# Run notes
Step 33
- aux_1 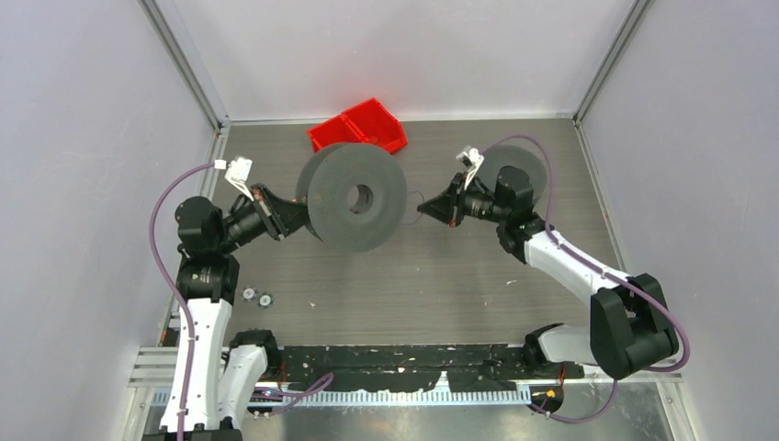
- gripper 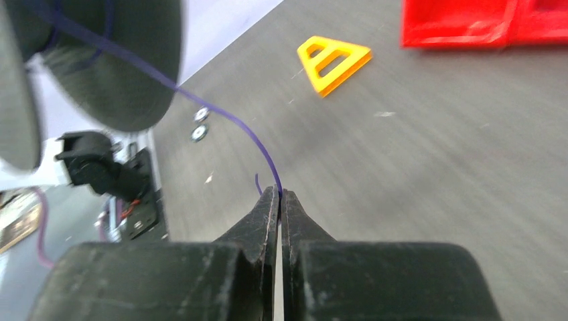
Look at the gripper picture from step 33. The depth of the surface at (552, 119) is 288 mm.
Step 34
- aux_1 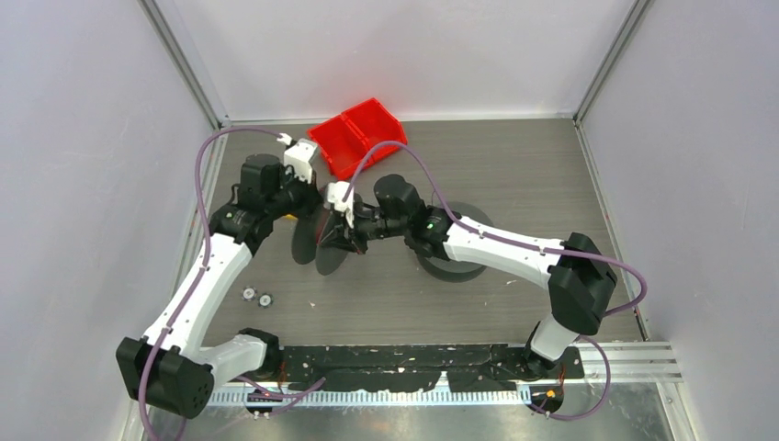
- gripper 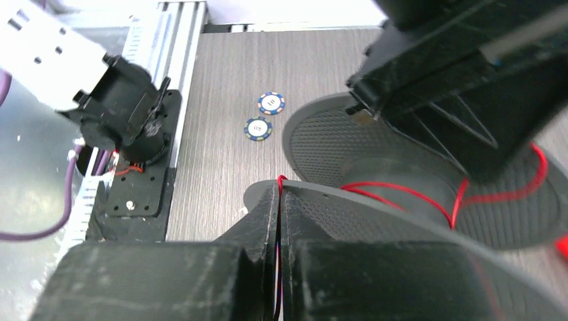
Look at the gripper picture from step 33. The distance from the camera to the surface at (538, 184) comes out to 268 mm.
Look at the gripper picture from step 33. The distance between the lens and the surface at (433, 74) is 378 mm.
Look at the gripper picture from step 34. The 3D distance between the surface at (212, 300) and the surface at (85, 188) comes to 447 mm.
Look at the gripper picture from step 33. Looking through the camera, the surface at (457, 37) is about 347 mm away.
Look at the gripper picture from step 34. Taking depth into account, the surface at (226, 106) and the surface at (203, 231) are 189 mm apart.
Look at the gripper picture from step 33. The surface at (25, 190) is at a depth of 815 mm.
